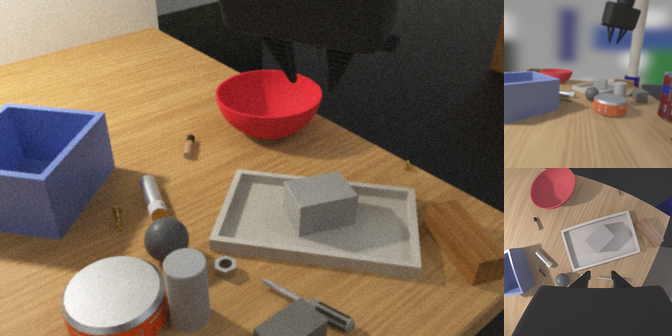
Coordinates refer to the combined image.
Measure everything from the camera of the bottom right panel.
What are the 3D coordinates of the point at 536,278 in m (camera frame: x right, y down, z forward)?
(-0.177, 0.088, 0.365)

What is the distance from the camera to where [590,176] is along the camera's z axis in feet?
3.666

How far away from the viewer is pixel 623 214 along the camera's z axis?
12.30 inches

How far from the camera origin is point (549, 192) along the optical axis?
331 mm

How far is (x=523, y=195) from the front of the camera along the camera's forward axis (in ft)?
1.139

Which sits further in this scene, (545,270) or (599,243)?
(545,270)

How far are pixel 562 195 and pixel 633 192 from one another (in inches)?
41.38

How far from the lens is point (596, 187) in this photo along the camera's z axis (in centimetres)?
31.7

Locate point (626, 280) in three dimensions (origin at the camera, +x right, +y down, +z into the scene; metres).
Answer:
(0.112, 0.082, 0.319)

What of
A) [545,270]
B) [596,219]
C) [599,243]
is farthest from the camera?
[545,270]

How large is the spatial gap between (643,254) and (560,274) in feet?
0.814

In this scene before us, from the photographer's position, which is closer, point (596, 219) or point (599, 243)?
point (599, 243)

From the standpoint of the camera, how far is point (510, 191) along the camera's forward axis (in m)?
0.354

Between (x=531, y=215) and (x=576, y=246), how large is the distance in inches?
7.52

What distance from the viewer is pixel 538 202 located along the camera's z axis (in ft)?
1.015

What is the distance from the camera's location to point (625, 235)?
317 millimetres

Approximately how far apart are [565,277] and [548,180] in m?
0.306

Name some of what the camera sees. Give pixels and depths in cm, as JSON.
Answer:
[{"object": "tray", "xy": [611, 251], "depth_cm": 32.6}, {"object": "ball", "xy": [562, 280], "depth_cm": 31.1}, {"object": "block", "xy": [599, 238], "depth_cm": 28.9}, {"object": "battery", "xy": [543, 259], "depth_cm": 33.7}, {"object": "bowl", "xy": [552, 188], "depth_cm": 32.9}, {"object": "bolt", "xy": [541, 271], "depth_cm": 35.3}]
